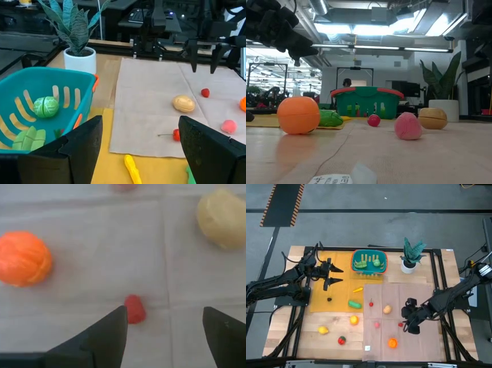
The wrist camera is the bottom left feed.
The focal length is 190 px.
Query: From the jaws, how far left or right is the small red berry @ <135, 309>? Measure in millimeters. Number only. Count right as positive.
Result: -25
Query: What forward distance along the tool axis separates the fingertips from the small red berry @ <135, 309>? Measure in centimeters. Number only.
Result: 5.2
